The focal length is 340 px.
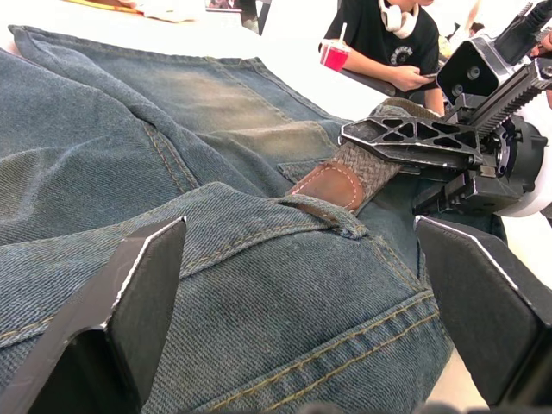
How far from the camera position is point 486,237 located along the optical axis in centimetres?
7.6

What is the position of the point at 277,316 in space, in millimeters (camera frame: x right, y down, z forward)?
(0, 40, 125)

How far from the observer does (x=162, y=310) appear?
77mm

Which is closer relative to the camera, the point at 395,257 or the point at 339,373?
the point at 339,373

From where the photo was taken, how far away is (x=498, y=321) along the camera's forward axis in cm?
6.4

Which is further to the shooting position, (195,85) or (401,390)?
(195,85)

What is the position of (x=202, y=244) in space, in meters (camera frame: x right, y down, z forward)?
(-0.029, 0.015, 0.135)

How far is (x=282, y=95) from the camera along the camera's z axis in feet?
1.36

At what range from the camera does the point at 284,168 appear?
25.9 cm

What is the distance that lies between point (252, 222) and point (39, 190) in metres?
0.10

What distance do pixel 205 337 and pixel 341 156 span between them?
0.406 ft

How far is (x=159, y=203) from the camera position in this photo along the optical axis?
18.1 centimetres

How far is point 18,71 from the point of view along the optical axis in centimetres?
23.9

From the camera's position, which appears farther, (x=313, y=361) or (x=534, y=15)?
(x=534, y=15)

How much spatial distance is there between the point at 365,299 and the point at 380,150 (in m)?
0.09

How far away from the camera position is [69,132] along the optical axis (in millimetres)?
202

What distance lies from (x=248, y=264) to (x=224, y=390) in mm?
45

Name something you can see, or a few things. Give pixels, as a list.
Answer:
- seated person (388,39)
